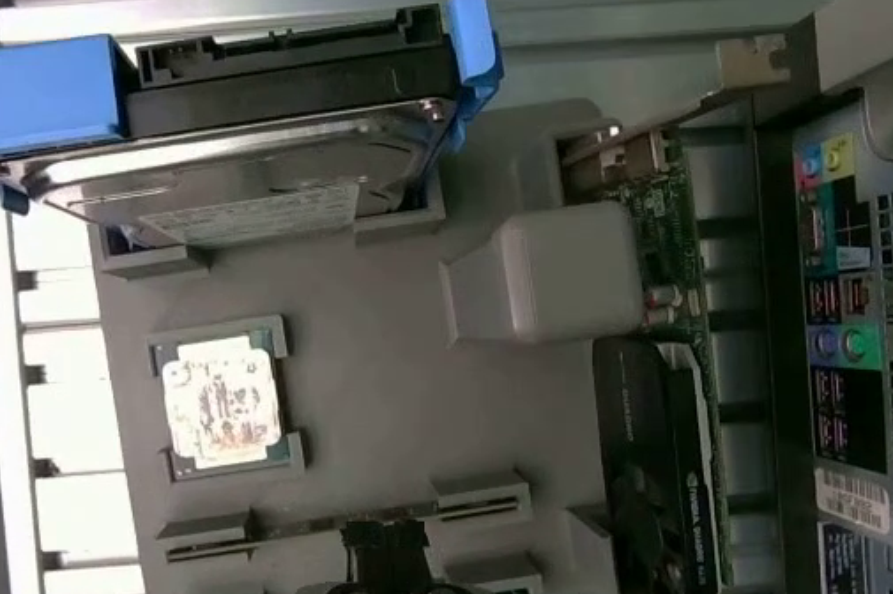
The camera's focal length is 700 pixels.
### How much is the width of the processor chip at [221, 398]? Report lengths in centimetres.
4.3

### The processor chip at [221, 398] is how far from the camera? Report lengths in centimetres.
27.1

